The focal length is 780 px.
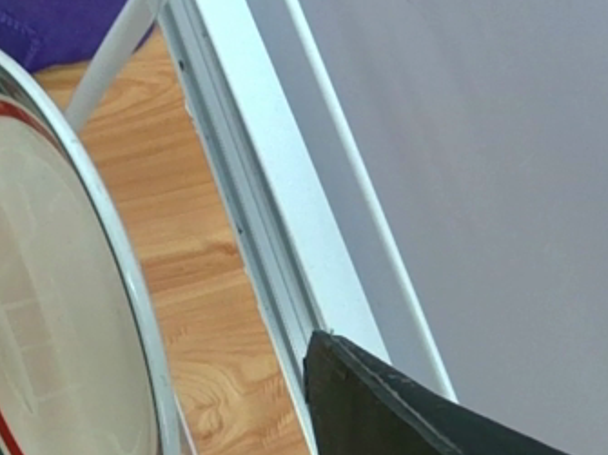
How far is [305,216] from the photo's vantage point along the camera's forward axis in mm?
198

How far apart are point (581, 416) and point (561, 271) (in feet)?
0.221

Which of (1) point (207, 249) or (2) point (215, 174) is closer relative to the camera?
(1) point (207, 249)

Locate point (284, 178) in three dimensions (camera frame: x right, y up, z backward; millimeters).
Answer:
(-6, 12, -198)

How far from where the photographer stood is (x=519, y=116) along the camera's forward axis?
1.200 feet

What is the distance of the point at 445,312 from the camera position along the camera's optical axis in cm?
43.6

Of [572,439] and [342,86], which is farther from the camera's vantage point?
[342,86]

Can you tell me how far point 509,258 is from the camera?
390 mm

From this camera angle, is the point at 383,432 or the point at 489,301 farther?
the point at 489,301

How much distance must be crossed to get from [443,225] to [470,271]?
27 mm

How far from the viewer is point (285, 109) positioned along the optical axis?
8.01 inches

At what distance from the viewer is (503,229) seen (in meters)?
0.388

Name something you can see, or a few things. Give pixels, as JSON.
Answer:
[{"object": "green-and-red-rimmed white plate", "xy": [46, 368]}]

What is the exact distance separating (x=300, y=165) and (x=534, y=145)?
0.620 ft

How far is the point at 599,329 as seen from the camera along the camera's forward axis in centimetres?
35.9

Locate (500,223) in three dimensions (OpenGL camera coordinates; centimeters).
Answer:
(8.7, 0.1, -39.1)

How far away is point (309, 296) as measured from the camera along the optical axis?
0.201 m

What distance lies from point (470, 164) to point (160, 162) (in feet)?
0.571
